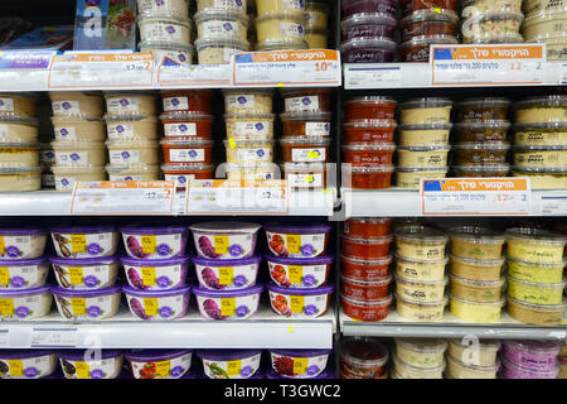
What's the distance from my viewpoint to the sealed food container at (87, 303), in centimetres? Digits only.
77.0
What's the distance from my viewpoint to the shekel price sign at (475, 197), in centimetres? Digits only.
67.7
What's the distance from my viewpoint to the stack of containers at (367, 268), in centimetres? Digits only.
76.0
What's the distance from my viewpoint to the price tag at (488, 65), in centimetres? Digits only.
65.8
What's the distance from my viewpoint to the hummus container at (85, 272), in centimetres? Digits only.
76.6
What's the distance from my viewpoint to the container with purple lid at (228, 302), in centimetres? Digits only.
76.9
